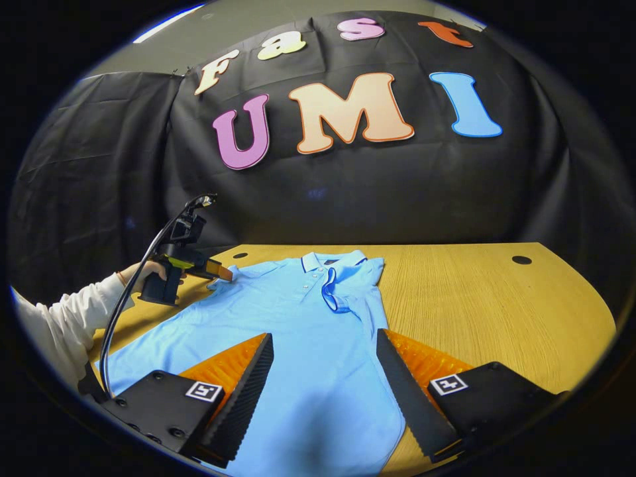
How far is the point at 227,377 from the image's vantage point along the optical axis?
78 millimetres

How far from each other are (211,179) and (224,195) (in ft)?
0.38

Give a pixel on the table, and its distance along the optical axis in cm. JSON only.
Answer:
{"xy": [482, 311], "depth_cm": 22.9}

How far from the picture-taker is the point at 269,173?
68.1cm

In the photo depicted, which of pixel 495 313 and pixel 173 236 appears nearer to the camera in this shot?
pixel 495 313

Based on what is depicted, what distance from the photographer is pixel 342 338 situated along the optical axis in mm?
253

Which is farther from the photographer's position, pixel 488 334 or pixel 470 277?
pixel 470 277

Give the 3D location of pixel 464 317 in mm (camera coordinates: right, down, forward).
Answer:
(213, 128, 234)

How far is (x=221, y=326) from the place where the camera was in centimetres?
29.8

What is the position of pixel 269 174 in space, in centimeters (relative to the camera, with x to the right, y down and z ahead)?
(-16.4, -24.8, 68.3)

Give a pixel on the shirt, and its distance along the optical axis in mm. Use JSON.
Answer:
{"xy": [297, 318], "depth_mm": 313}

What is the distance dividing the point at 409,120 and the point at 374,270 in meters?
0.49

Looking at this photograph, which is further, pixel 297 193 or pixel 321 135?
pixel 297 193

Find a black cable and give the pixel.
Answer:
(116, 311)

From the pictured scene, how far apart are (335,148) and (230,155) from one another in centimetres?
40.4

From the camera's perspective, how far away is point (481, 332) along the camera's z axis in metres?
0.19

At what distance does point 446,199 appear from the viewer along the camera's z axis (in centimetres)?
50.9

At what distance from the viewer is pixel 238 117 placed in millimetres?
637

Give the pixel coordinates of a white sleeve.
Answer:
(65, 318)

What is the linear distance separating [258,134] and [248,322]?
66.0 cm

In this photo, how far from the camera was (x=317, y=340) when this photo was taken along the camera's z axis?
256 mm
